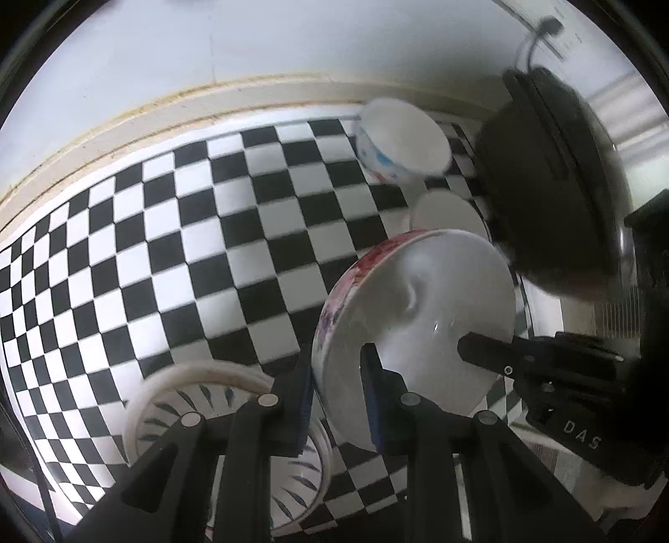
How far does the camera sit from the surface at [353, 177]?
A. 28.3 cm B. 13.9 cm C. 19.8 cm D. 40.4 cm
A
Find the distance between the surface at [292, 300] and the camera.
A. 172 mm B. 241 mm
B
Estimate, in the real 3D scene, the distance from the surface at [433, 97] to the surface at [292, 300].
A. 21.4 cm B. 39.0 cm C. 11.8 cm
B
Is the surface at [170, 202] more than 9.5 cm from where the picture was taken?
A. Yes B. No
A
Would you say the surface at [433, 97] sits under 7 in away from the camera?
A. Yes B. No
B
